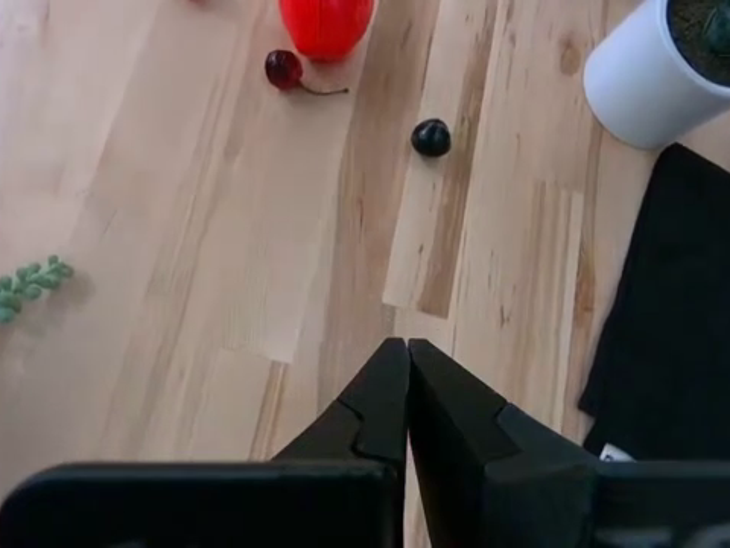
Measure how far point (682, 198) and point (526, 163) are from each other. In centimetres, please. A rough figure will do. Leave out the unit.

12

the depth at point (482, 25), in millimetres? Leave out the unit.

364

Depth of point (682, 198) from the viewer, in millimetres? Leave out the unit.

359

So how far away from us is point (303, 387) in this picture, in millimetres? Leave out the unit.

282

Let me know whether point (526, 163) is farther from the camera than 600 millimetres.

no

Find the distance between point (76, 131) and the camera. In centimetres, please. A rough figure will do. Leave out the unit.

28

